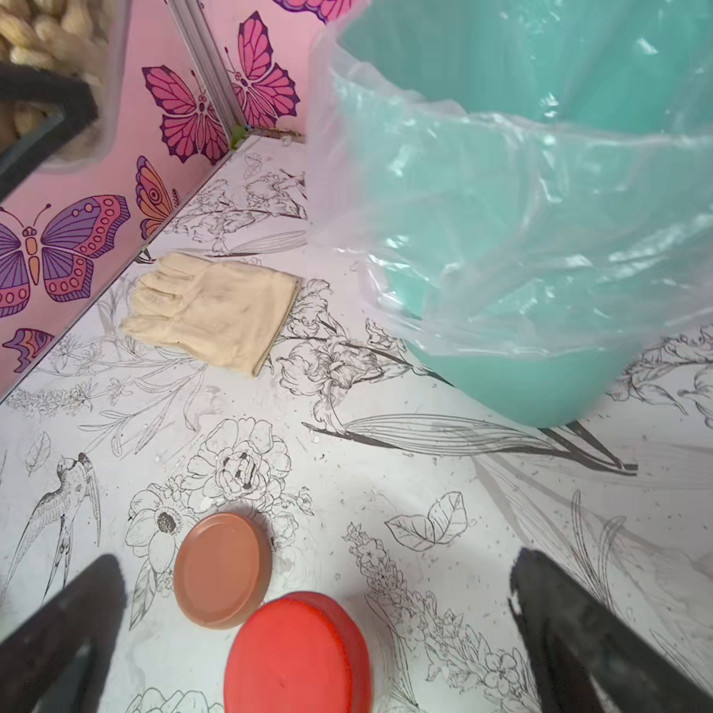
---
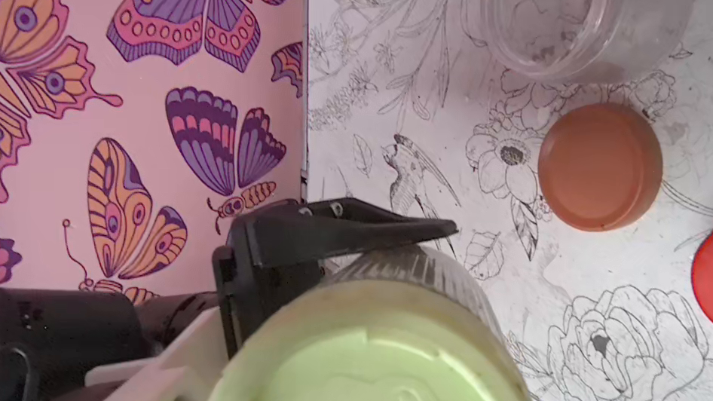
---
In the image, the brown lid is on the right.
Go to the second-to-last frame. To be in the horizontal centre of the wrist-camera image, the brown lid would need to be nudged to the right.
